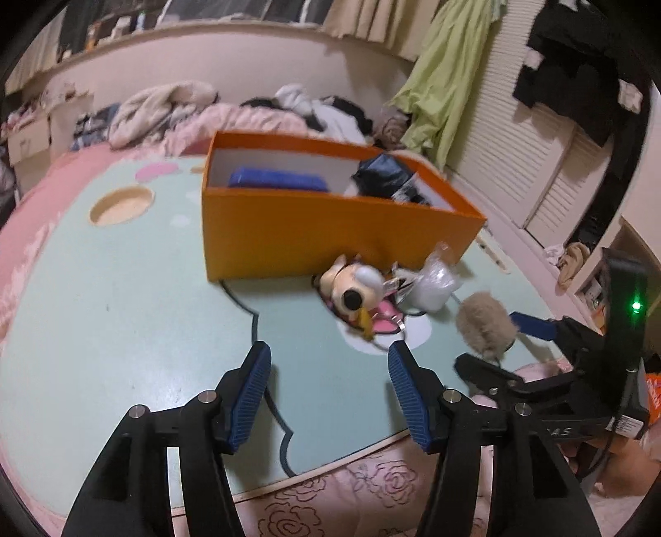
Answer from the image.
[INFO] the spot at pixel (393,140) depth from viewpoint: 110 cm
[INFO] estimated depth of the blue case: 14 cm
[INFO] depth at the orange box seen at (331,231): 16 cm
[INFO] can see the cream toy keychain: yes
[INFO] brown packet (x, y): not found
[INFO] the spot at pixel (217,238) depth estimate: 13 cm
